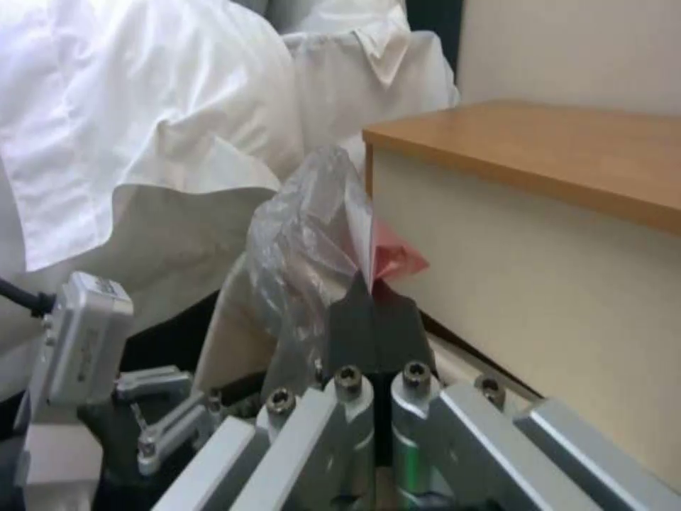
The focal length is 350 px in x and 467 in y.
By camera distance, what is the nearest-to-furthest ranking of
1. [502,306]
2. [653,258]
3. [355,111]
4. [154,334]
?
[653,258] → [502,306] → [154,334] → [355,111]

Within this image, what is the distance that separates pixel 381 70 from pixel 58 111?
0.468 metres

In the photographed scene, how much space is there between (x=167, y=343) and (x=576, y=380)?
1.546 feet

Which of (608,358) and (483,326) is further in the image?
(483,326)

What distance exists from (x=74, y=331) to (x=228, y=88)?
22.4 cm

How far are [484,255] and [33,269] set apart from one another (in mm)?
392

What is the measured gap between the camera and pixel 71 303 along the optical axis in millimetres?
180

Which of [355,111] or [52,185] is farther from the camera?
[355,111]

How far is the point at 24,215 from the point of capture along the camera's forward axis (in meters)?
0.267

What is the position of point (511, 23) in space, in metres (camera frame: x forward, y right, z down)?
(0.615, 0.305, -0.314)

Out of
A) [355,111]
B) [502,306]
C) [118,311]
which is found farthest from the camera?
[355,111]

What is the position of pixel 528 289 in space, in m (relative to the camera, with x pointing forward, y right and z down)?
(0.322, 0.175, 0.023)

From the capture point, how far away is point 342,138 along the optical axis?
1.963 ft

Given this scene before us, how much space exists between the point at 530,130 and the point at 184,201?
0.390 meters

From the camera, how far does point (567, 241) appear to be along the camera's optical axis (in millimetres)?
283

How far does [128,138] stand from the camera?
0.967 feet

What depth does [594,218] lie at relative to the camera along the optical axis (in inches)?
10.30

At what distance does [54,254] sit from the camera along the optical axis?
26.8 centimetres

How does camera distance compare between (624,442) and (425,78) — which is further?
(425,78)

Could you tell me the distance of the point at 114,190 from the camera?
0.860 feet

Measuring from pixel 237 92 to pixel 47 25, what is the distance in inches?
6.19

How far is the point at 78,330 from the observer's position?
0.180m

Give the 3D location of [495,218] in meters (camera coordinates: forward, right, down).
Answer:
(0.335, 0.150, -0.028)
